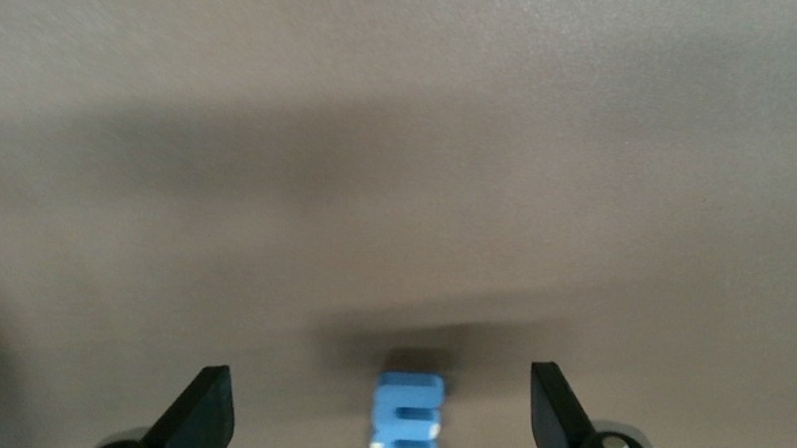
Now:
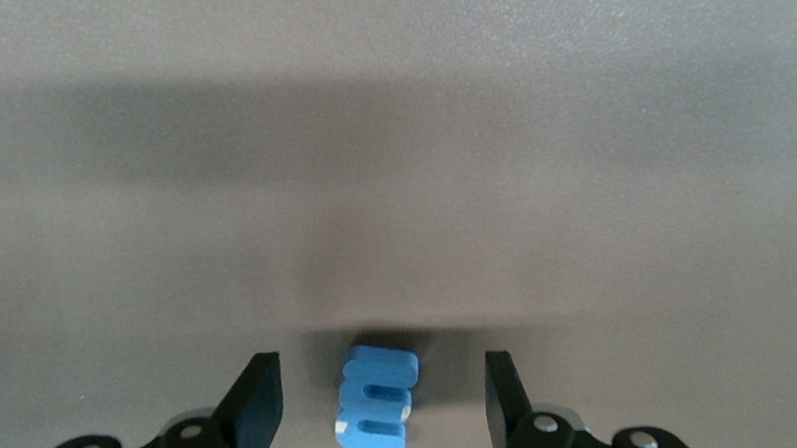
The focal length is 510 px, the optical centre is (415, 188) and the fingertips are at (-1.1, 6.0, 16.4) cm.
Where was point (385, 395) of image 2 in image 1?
[414, 415]
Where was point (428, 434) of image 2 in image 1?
[458, 447]
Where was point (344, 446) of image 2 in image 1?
out of view
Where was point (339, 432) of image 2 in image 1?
out of view
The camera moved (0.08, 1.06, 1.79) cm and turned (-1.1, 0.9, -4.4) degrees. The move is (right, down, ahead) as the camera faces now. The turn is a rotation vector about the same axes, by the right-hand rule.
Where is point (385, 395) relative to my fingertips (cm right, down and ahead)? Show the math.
Same point in image 1: (414, 415)
Lens distortion: small
With the camera's turn undone = (414, 415) rotated by (1.1, -0.9, 4.4) degrees = (389, 402)
Parallax in y = 402 - 395 = 7 px, too small to triangulate
Depth by eye: about 15.9 cm
Right of the camera = (x - centre x) * depth / focal length = (385 - 415) * 15.9 / 510 = -0.9 cm
Down from the camera = (y - centre y) * depth / focal length = (395 - 188) * 15.9 / 510 = 6.5 cm
Offset = (right, down, depth) - fingertips = (-0.9, 6.5, 15.9) - (-1.1, 6.0, 16.4) = (0.2, 0.5, -0.5) cm
Would the fingertips close on that exact spot? yes
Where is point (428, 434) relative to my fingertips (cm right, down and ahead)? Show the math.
Same point in image 1: (458, 447)
Lens distortion: small
With the camera's turn undone = (458, 447) rotated by (1.1, -0.9, 4.4) degrees = (430, 437)
Parallax in y = 437 - 434 = 3 px, too small to triangulate
Depth by eye: about 17.5 cm
Right of the camera = (x - centre x) * depth / focal length = (428 - 415) * 17.5 / 510 = 0.4 cm
Down from the camera = (y - centre y) * depth / focal length = (434 - 188) * 17.5 / 510 = 8.4 cm
Offset = (right, down, depth) - fingertips = (0.4, 8.4, 17.5) - (-1.1, 6.0, 16.4) = (1.5, 2.4, 1.1) cm
Would the fingertips close on that exact spot? no
